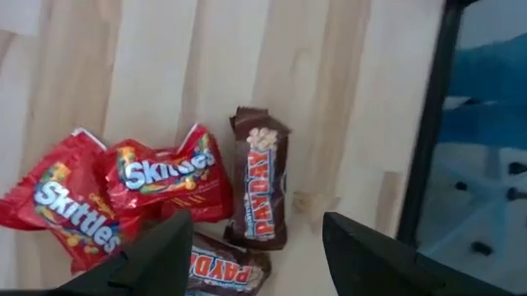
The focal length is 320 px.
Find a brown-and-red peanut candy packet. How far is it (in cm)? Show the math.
Position in the image: (257, 229)
Endpoints: (254, 248), (262, 109)
Size in the image = sqrt((262 - 254)**2 + (248 - 109)**2) = 139 px
Physical size ~ 9.1 cm
Distance = focal length * physical size / size in the image = 320 * 9.1 / 139 = 20.9 cm
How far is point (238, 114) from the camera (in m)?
0.200
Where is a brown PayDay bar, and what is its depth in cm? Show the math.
Position in the image: (230, 271)
Endpoints: (221, 295), (233, 248)
Size in the image = sqrt((233 - 221)**2 + (295 - 248)**2) = 49 px
Physical size ~ 3.2 cm
Distance = focal length * physical size / size in the image = 320 * 3.2 / 49 = 20.9 cm
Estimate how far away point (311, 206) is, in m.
0.236
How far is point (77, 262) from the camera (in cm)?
18.2
